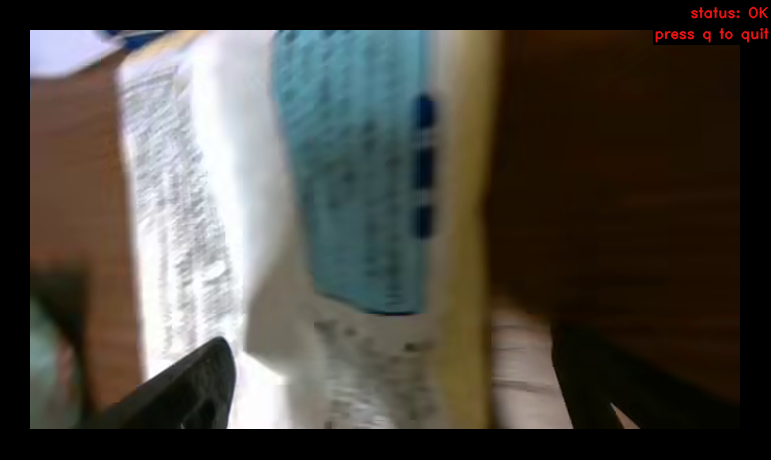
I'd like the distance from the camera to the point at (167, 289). The camera is separated from the point at (167, 289) by 6.1 in.
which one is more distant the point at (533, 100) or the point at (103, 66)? Checking the point at (533, 100) against the point at (103, 66), the farther from the camera turns out to be the point at (103, 66).
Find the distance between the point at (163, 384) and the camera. From the viewpoint of this photo, the point at (163, 384) is 2.7 in away.
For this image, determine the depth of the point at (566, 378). The picture puts the point at (566, 378) at a depth of 3.5 in.
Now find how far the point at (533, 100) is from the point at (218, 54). The point at (218, 54) and the point at (533, 100) are 4.2 in apart.
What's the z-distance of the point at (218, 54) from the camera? The z-distance from the camera to the point at (218, 54) is 5.0 in.
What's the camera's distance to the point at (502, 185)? Measured from the camera, the point at (502, 185) is 3.9 in away.
